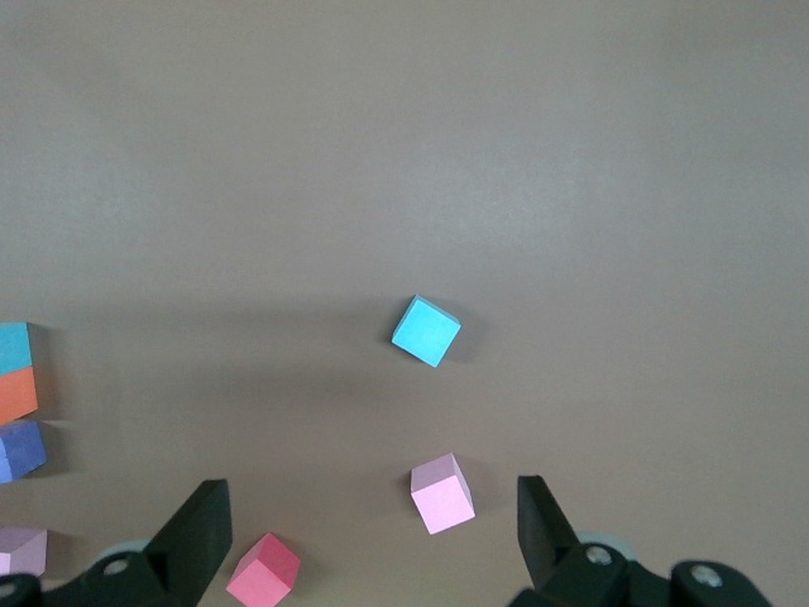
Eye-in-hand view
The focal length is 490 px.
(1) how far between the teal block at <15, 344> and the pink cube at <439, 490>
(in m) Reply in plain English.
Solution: Straight-line distance, the teal block at <15, 344> to the pink cube at <439, 490>: 0.558 metres.
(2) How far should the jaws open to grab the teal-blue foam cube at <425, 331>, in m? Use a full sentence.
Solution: For the teal-blue foam cube at <425, 331>, the width is 0.062 metres.
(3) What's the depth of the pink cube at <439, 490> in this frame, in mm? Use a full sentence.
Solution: From where the picture was taken, the pink cube at <439, 490> is about 586 millimetres away.
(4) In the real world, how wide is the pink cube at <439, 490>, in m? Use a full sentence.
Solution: The width across the pink cube at <439, 490> works out to 0.064 metres.
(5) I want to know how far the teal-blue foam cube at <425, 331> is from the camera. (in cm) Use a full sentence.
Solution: Measured from the camera, the teal-blue foam cube at <425, 331> is 56.9 centimetres away.
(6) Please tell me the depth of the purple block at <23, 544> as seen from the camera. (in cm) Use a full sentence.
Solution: From where the picture was taken, the purple block at <23, 544> is about 62.4 centimetres away.
